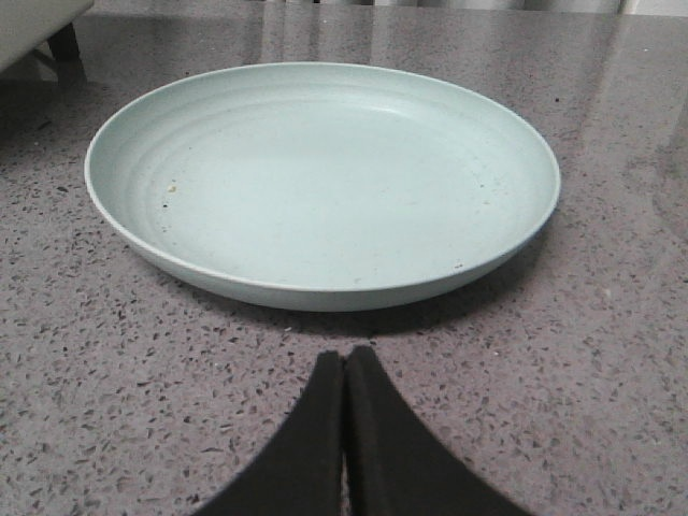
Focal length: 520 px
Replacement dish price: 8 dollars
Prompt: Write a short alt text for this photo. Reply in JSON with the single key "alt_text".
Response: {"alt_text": "An empty pale green dish on a speckled countertop, with a dark gripper tip in the foreground"}

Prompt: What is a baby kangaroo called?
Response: A joey

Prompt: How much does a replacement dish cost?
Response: A replacement dish costs 8 dollars.

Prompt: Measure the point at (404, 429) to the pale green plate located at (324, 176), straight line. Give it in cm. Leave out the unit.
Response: 19.6

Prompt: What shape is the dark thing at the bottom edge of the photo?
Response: It is pointed, narrowing to a tip at the top.

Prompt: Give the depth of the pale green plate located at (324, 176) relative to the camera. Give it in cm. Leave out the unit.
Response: 26.5

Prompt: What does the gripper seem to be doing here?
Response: Possibly approaching the dish

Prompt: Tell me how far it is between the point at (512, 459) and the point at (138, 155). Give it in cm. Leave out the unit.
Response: 20.9

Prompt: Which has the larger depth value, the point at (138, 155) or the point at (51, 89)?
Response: point at (51, 89)

